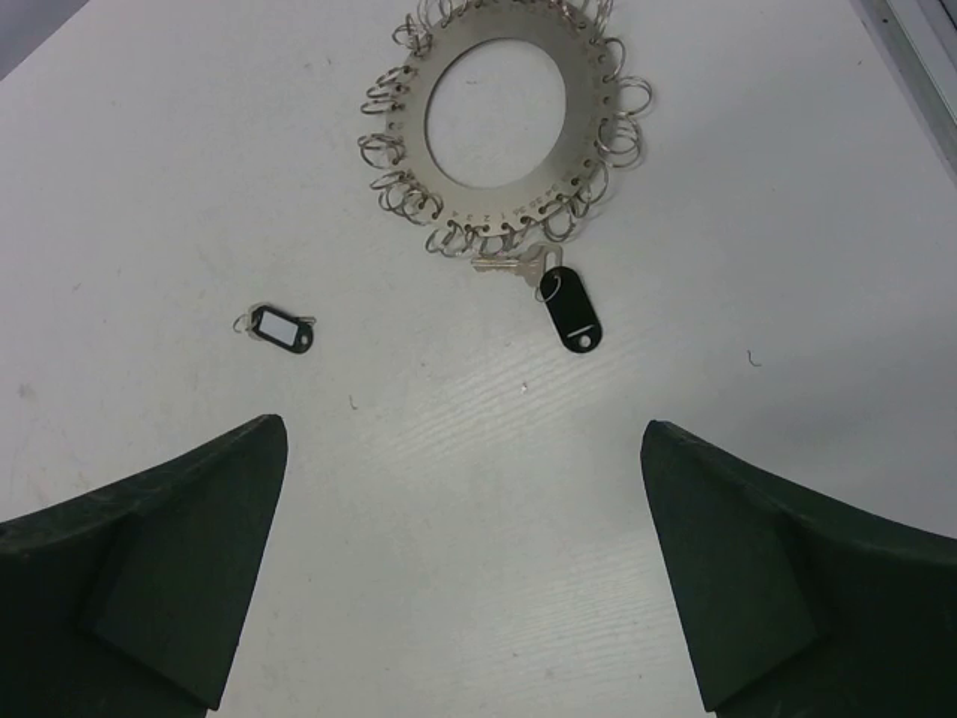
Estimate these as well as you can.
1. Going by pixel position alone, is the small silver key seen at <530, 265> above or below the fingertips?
above
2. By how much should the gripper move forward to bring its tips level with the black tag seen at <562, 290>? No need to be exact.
15 centimeters
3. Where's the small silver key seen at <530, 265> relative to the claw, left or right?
right
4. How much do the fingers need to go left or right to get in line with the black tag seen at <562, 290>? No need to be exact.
5 centimeters right
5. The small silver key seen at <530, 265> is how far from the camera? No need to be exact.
33 centimeters
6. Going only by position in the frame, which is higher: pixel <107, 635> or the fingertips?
the fingertips
